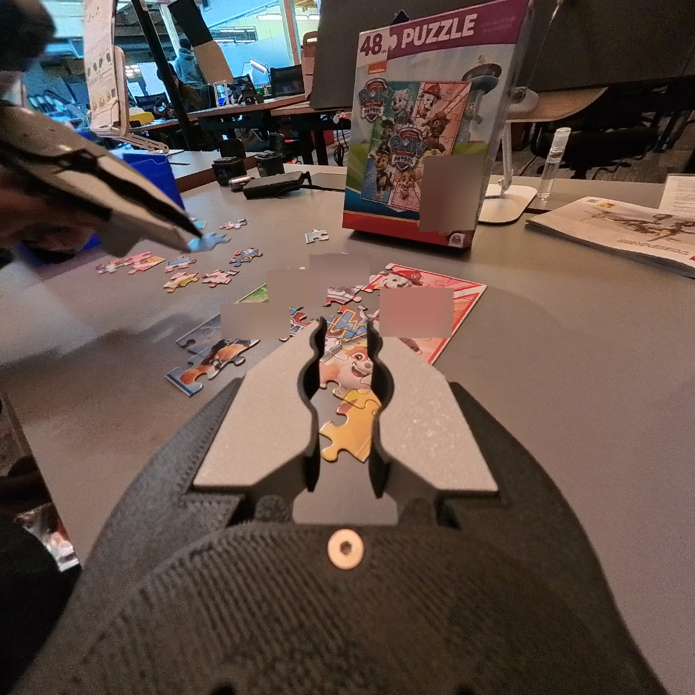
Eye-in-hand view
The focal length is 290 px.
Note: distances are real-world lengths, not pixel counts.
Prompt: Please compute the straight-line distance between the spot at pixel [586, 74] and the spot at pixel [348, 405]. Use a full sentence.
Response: The spot at pixel [586, 74] and the spot at pixel [348, 405] sit about 38.7 cm from each other.

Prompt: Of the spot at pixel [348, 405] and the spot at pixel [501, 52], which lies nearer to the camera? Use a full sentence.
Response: Comparing how far the spot at pixel [348, 405] and the spot at pixel [501, 52] are from the camera, the nearer is the spot at pixel [348, 405].

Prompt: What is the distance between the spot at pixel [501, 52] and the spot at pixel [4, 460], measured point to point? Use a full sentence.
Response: The direct distance between the spot at pixel [501, 52] and the spot at pixel [4, 460] works out to 169.5 cm.

